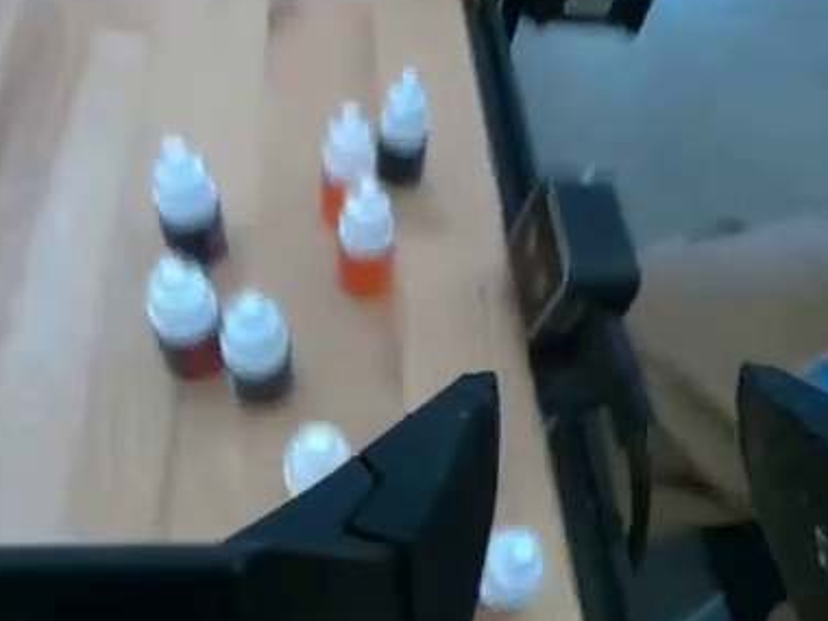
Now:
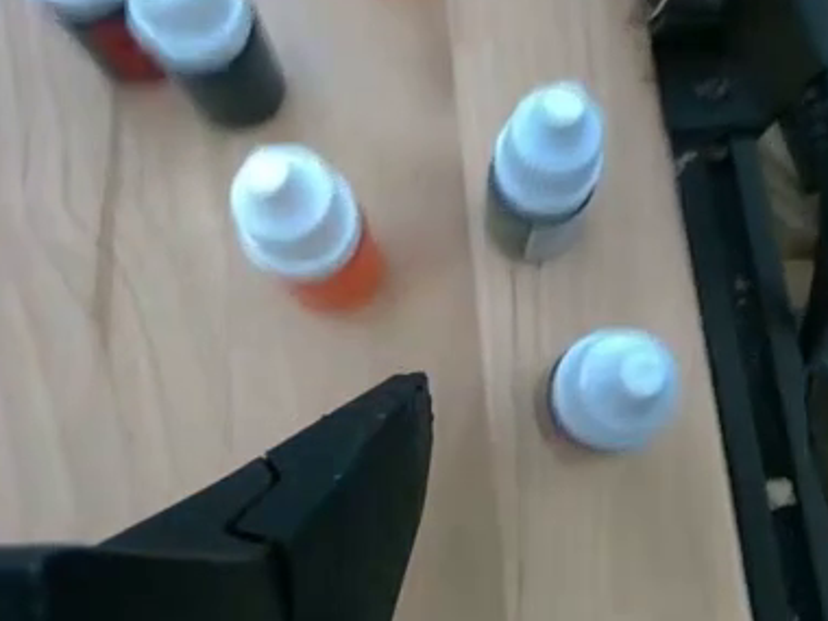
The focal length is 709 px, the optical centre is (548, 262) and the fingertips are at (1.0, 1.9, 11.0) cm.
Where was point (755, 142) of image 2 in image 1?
[596, 414]
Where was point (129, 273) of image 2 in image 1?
[182, 504]
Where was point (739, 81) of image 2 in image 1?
[581, 378]
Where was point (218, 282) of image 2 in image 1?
[244, 509]
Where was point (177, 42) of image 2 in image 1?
[251, 362]
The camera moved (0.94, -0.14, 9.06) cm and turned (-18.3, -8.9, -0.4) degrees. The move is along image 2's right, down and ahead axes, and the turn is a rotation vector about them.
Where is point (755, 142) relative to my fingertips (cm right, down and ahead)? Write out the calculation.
In image 1: (596, 414)
Lens distortion: small
With the camera's turn undone = (596, 414) rotated by (18.3, 8.9, 0.4) degrees = (708, 186)
Parallax in x = 708 − 755 = -47 px
Pixels from centre = 708 − 548 = 160 px
Depth = (focal length × move right − pixels from centre × move ahead) / parallax = (709 × 0.94 − 160 × 9.06) / (-47) = (666.46 − 1449.6) / (-47) = -783.14 / (-47) = 16.7 cm
Right of the camera = (x − centre x) × depth / focal length = (755 − 548) × 16.7 / 709 = 4.9 cm
Down from the camera = (y − centre y) × depth / focal length = (142 − 262) × 16.7 / 709 = -2.8 cm
Offset = (right, down, depth) − fingertips = (4.9, -2.8, 16.7) − (1.0, 1.9, 11.0) = (3.9, -4.7, 5.7) cm
Between the fingers? no
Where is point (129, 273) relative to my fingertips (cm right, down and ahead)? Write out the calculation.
In image 1: (182, 504)
Lens distortion: small
With the camera's turn undone = (182, 504) rotated by (18.3, 8.9, 0.4) degrees = (326, 259)
Parallax in x = 326 − 129 = 197 px
Pixels from centre = 326 − 548 = -222 px
Depth = (focal length × move right − pixels from centre × move ahead) / parallax = (709 × 0.94 − (-222) × 9.06) / 197 = (666.46 − (-2011.32)) / 197 = 2677.78 / 197 = 13.6 cm
Right of the camera = (x − centre x) × depth / focal length = (129 − 548) × 13.6 / 709 = -8.0 cm
Down from the camera = (y − centre y) × depth / focal length = (273 − 262) × 13.6 / 709 = 0.2 cm
Offset = (right, down, depth) − fingertips = (-8.0, 0.2, 13.6) − (1.0, 1.9, 11.0) = (-9.0, -1.7, 2.6) cm
Between the fingers? no
